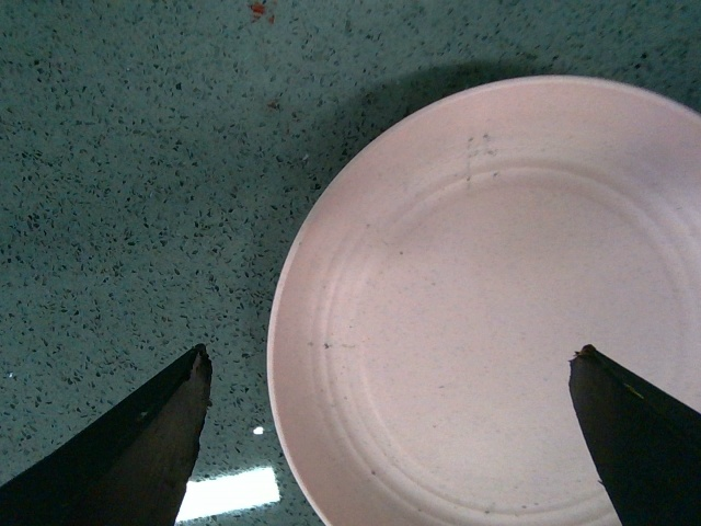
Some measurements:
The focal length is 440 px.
The camera is separated from the surface at (108, 163) by 0.201 metres.
The camera's distance to the surface at (344, 147) comes out to 0.199 metres.
From where the picture was taken, the surface at (225, 58) is about 0.198 metres away.
Along the camera's viewing axis, the surface at (482, 175) is 0.194 metres out.
